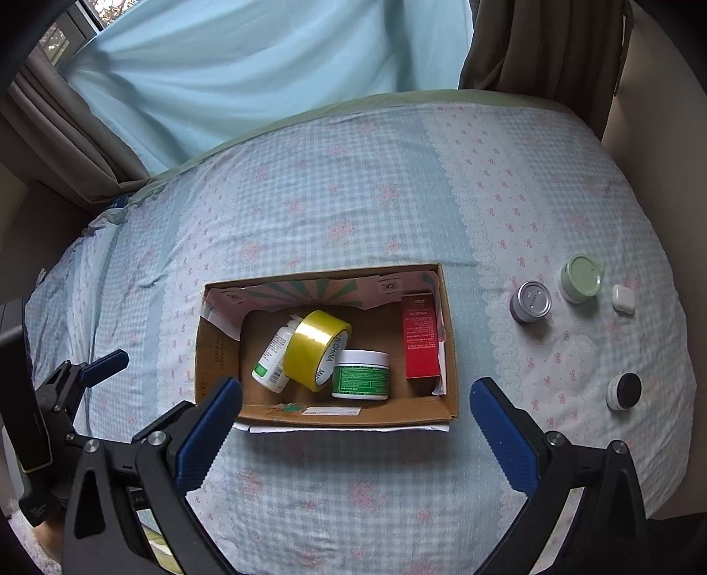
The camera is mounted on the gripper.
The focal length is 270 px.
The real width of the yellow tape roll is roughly 5.8 centimeters.
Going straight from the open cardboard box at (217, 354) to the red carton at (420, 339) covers 27.9 centimeters.
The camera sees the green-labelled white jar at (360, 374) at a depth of 30.0 centimeters.
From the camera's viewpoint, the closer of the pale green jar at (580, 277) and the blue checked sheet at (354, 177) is the pale green jar.
